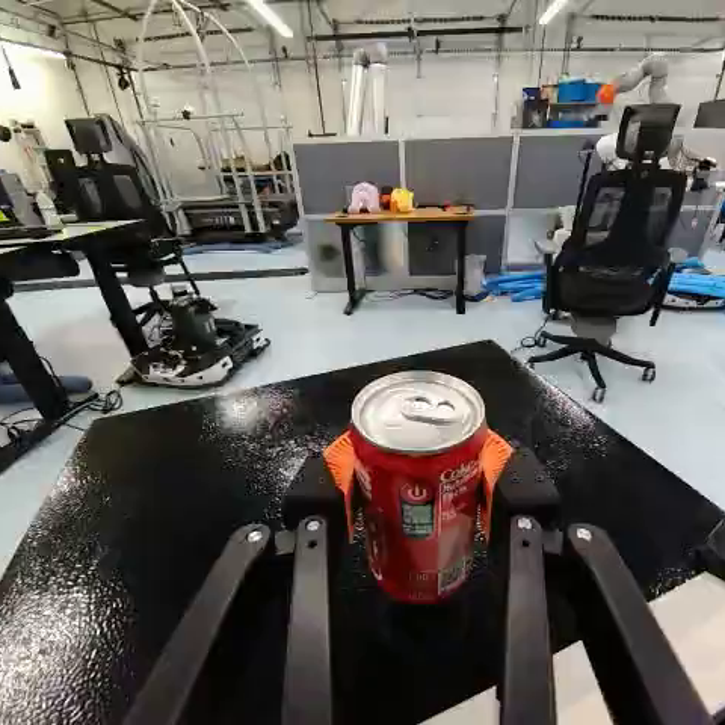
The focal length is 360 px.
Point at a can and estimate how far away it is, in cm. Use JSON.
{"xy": [417, 434], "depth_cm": 14.1}
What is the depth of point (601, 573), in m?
0.108
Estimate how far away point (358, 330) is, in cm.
255.0
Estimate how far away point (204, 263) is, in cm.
435.9
